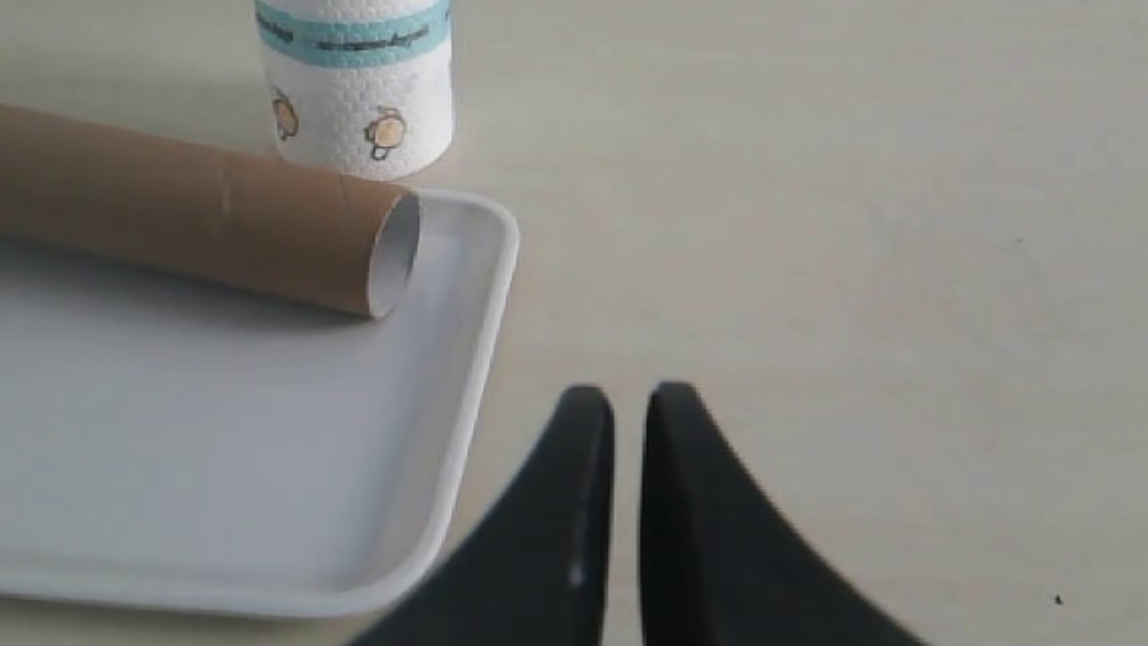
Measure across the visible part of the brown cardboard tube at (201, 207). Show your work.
Physical span: about 4.7 cm
Opposite edges: (187, 274), (215, 149)
Span in the image = sqrt((215 - 187)^2 + (274 - 149)^2) = 128 px
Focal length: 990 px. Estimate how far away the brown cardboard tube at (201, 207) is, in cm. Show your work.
Distance from the camera = focal length * physical span / span in the image = 990 * 4.7 / 128 = 36.4 cm
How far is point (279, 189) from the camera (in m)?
0.36
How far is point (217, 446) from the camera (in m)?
0.32
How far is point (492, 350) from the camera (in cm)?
36.3
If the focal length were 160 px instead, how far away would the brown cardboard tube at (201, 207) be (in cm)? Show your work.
Distance from the camera = focal length * physical span / span in the image = 160 * 4.7 / 128 = 5.9 cm
